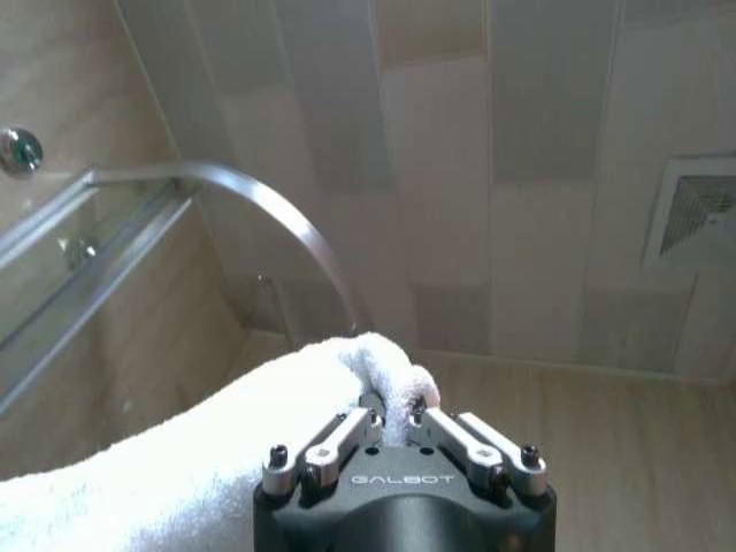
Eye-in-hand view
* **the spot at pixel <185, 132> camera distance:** 116.3 cm
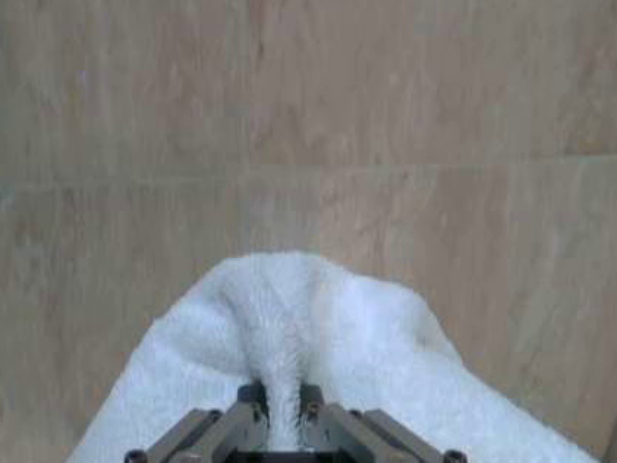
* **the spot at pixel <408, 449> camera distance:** 14.3 cm
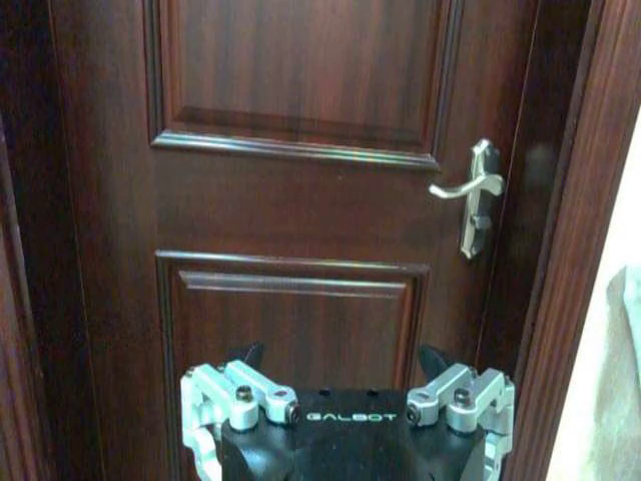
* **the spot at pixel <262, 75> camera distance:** 47.5 cm
